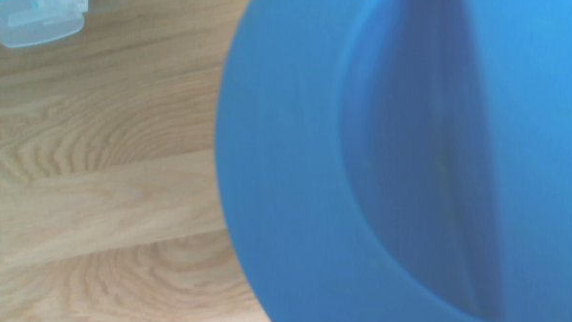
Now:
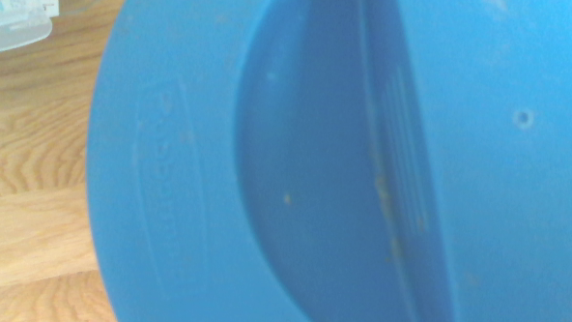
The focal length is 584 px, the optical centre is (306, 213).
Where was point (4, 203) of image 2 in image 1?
[38, 186]
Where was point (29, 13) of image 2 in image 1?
[62, 9]
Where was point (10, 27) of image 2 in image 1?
[45, 21]
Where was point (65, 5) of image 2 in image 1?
[93, 1]
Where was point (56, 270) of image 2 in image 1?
[87, 248]
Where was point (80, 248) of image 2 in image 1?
[109, 228]
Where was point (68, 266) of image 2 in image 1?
[98, 244]
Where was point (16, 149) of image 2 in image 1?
[49, 136]
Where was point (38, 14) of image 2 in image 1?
[71, 10]
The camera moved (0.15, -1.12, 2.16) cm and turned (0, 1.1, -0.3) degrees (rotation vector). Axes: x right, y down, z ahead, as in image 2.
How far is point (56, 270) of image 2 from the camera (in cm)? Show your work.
Same point in image 1: (87, 248)
Lens distortion: small
Without the rotation = (87, 248) rotated by (0, -1.1, 0.3) degrees = (74, 247)
Disparity in y = 247 - 270 = -23 px
Pixels from centre = 247 - 213 = 34 px
Depth = (focal length × move down - pixels from centre × move ahead) / disparity = (584 × (-1.12) - 34 × 2.16) / (-23) = (-654.08 - 73.44) / (-23) = -727.52 / (-23) = 31.6 cm
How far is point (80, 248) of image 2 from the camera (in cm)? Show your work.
Same point in image 1: (109, 228)
Lens distortion: small
Without the rotation = (109, 228) rotated by (0, -1.1, 0.3) degrees = (96, 227)
Disparity in y = 227 - 248 = -21 px
Pixels from centre = 227 - 213 = 14 px
Depth = (focal length × move down - pixels from centre × move ahead) / disparity = (584 × (-1.12) - 14 × 2.16) / (-21) = (-654.08 - 30.24) / (-21) = -684.32 / (-21) = 32.6 cm
